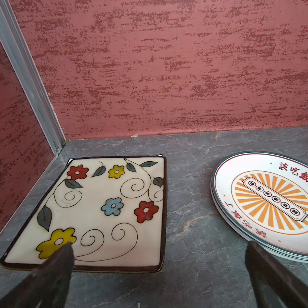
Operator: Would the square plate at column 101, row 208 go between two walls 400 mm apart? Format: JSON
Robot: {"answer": true}
